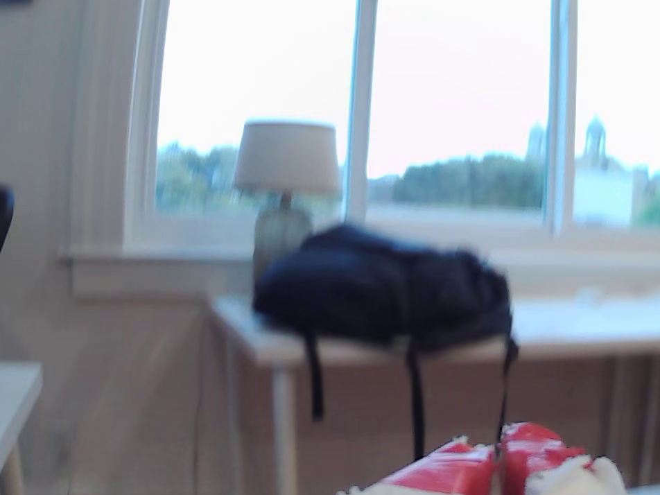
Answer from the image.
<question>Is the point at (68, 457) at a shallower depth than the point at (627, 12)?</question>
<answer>yes</answer>
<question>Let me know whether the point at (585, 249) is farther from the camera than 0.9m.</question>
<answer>yes</answer>
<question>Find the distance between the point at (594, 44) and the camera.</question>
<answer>approx. 1.87m</answer>
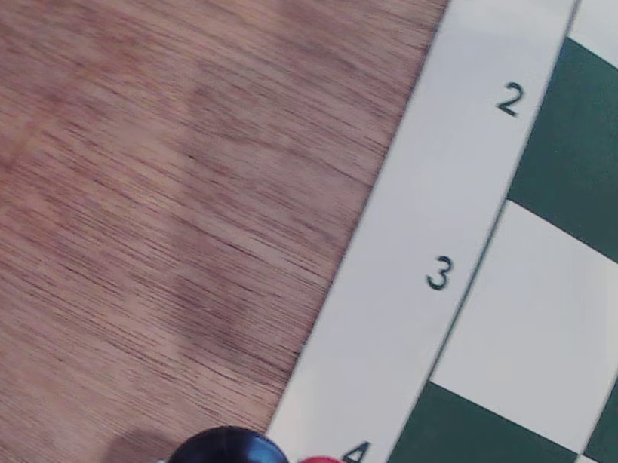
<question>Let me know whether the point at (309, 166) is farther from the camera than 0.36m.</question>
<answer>no</answer>
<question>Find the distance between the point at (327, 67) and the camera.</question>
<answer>approx. 0.17m</answer>
